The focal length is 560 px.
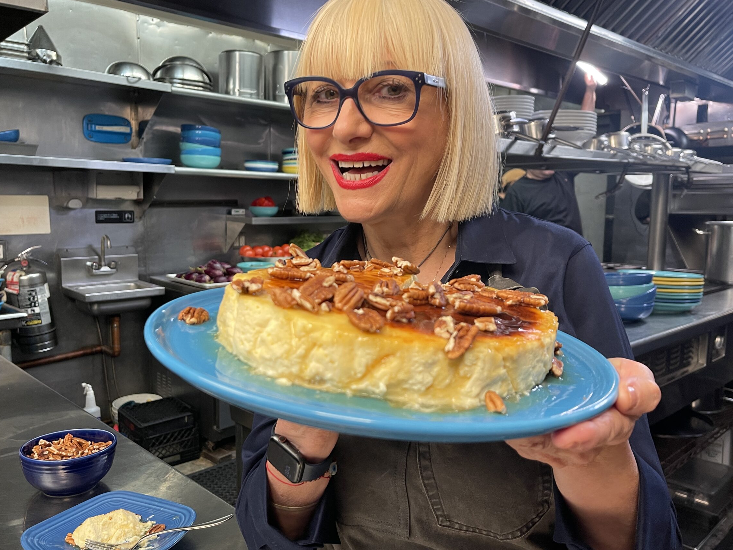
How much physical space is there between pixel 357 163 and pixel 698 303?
2.50 meters

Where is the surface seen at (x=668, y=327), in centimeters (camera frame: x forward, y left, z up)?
(258, -138, -24)

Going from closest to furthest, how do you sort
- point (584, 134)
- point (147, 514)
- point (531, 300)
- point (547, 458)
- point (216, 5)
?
point (547, 458)
point (531, 300)
point (147, 514)
point (216, 5)
point (584, 134)

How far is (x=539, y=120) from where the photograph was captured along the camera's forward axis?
2958 mm

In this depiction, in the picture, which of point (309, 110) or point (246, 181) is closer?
point (309, 110)

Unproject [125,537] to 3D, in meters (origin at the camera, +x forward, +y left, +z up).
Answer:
(1.17, 0.50, -0.54)

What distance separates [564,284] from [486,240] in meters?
0.20

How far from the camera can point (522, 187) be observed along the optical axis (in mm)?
5364

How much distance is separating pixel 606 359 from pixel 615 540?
1.45 ft

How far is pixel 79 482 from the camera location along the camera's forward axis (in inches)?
53.9

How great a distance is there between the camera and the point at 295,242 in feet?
20.1

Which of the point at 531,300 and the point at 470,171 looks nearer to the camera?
the point at 531,300

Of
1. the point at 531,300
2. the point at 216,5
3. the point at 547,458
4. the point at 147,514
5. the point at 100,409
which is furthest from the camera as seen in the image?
the point at 100,409

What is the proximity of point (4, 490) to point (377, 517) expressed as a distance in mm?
947

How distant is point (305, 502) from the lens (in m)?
1.19

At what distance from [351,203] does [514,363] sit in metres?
0.55

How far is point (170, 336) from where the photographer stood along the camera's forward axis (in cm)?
88

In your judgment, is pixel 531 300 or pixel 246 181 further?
pixel 246 181

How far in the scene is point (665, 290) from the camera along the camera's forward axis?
113 inches

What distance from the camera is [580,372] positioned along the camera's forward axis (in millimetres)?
863

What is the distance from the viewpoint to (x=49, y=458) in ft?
4.54

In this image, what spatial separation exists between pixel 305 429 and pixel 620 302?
1940 millimetres

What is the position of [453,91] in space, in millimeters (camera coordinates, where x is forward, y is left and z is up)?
(1265, -196, 411)
